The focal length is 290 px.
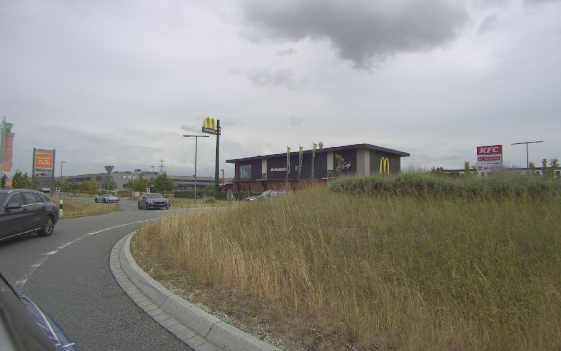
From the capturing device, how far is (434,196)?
860cm

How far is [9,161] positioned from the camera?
3293 cm

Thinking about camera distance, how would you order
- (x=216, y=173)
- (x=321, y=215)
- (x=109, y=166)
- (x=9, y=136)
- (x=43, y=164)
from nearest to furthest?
(x=321, y=215)
(x=109, y=166)
(x=9, y=136)
(x=43, y=164)
(x=216, y=173)

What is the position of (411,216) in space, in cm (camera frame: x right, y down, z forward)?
(313, 95, 672)

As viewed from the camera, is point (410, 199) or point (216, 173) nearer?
point (410, 199)

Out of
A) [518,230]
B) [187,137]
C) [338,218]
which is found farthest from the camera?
[187,137]

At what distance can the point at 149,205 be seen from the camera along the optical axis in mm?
25402

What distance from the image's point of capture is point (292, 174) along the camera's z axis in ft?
199

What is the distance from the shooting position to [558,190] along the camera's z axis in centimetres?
723

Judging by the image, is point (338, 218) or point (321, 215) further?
point (321, 215)

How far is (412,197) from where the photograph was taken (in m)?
8.70

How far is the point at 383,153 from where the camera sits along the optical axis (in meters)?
52.7

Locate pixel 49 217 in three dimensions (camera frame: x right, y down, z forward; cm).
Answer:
(-717, 131, 921)

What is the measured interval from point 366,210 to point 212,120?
72497 millimetres

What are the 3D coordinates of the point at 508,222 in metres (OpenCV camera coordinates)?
(4.02, 0.80, 5.04)

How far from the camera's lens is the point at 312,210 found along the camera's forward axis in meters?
8.54

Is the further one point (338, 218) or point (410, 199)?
point (410, 199)

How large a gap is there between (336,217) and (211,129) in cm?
7236

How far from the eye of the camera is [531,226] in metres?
4.90

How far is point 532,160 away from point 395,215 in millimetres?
8311

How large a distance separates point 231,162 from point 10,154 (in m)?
45.7

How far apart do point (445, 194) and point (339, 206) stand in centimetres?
297

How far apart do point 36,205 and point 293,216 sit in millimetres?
7707
